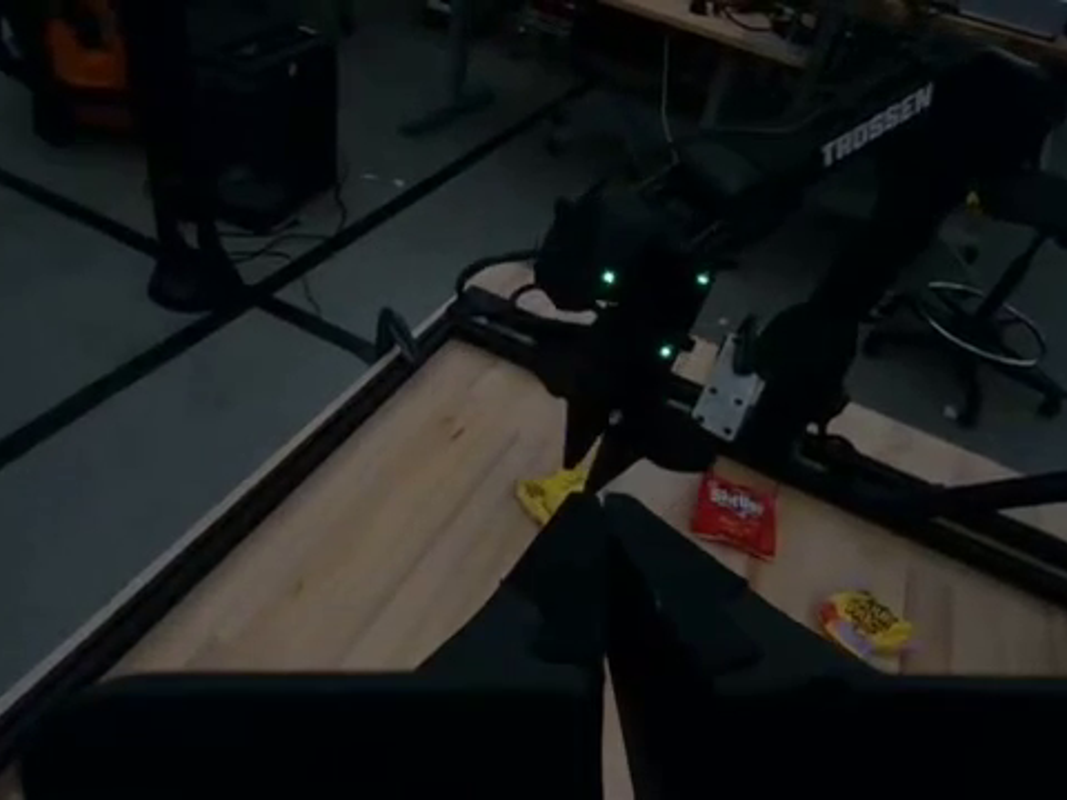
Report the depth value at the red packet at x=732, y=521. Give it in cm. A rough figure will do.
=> 68 cm from the camera.
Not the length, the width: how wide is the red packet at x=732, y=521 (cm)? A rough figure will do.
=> Close to 8 cm.
